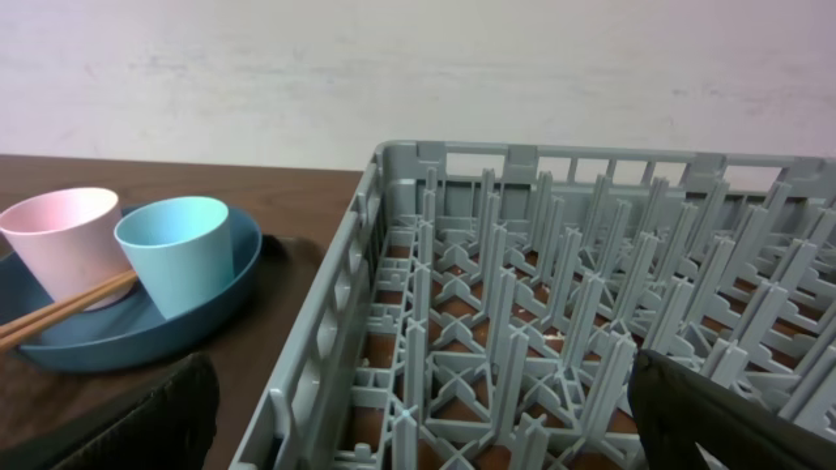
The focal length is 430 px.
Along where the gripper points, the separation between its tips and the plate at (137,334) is 15 centimetres.
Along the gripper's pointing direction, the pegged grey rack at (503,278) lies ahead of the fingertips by 16 centimetres.
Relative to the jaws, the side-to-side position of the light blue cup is 16 centimetres to the left.
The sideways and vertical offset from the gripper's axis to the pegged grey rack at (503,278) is 5 centimetres to the right and 6 centimetres down.
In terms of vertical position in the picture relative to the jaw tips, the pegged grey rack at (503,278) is further up.
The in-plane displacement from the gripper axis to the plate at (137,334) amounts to 18 centimetres to the left and 10 centimetres down.
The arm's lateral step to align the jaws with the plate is 18 centimetres to the left.
